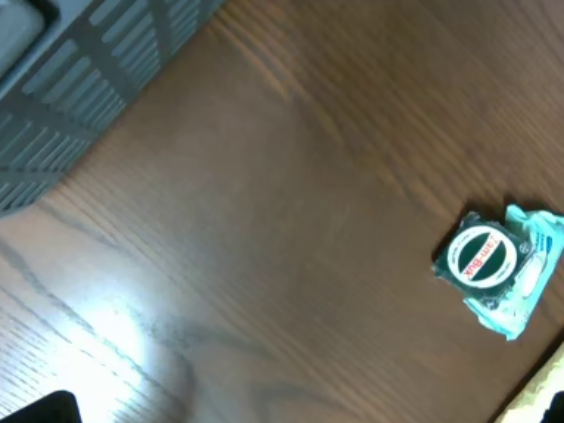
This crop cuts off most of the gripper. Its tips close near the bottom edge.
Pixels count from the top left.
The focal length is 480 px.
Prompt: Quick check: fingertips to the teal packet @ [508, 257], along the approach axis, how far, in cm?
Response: Approximately 29.3 centimetres.

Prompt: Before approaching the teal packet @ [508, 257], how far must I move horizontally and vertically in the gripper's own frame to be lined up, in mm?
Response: Right 171 millimetres and down 112 millimetres.

